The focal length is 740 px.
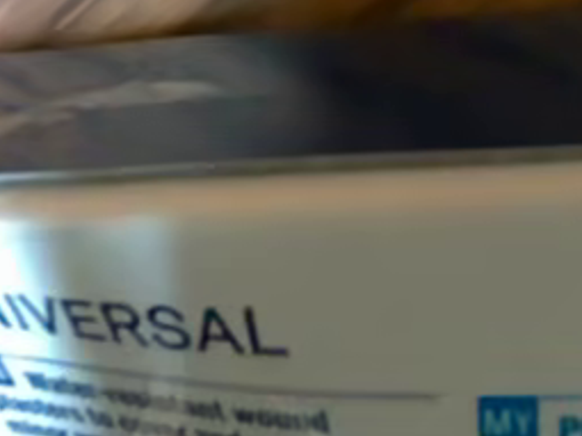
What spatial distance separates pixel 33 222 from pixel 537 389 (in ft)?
0.106

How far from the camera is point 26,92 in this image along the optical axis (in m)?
0.070

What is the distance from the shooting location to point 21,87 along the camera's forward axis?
0.072 metres

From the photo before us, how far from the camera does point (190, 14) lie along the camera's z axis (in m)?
0.078

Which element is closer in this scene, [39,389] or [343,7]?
[39,389]

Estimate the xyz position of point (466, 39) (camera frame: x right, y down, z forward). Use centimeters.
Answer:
(1.6, -1.6, 6.6)

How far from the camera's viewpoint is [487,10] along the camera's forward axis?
72 mm

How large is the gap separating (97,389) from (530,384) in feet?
0.094

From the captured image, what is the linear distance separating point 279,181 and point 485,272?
13 millimetres

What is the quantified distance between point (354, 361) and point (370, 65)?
0.028 metres

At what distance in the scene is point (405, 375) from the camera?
0.148 ft

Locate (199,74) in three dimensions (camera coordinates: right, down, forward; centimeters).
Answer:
(-0.8, -1.3, 6.7)

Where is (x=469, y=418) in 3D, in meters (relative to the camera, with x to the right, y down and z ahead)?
(0.011, 0.013, 0.045)

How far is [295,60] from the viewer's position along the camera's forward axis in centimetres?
6.7

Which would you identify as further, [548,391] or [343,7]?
[343,7]

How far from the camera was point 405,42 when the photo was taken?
0.068 metres

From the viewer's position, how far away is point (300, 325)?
4.6 centimetres

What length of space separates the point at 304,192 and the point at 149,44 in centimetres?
4.4

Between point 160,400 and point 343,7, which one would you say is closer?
point 160,400

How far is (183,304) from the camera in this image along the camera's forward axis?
47mm
